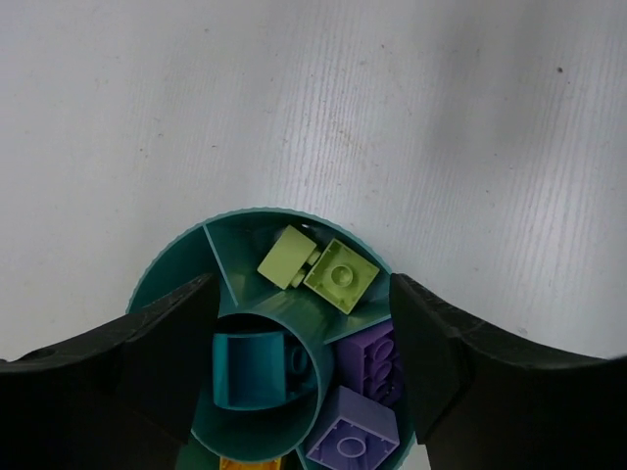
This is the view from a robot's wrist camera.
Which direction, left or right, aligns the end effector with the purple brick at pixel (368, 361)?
Should be right.
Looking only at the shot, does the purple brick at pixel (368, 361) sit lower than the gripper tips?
Yes.
